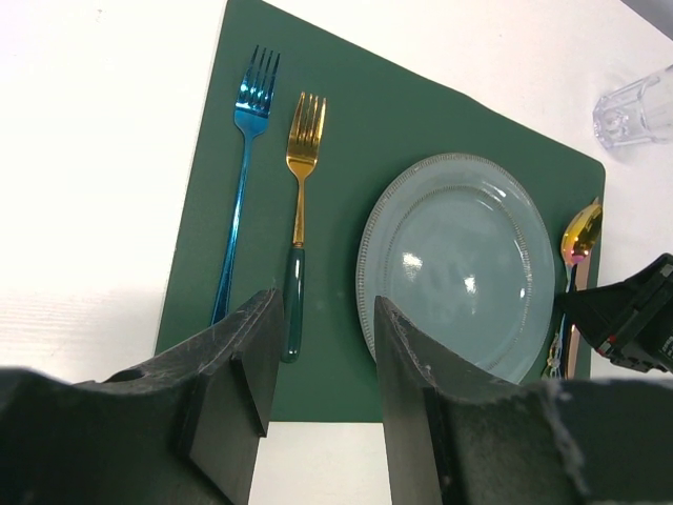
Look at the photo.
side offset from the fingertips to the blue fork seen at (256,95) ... 0.06 metres to the left
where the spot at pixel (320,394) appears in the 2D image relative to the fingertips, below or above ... Below
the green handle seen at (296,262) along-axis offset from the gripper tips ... 0.10 metres
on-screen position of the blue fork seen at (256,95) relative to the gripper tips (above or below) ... Above
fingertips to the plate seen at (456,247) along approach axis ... 0.16 metres
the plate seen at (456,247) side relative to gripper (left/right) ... Right
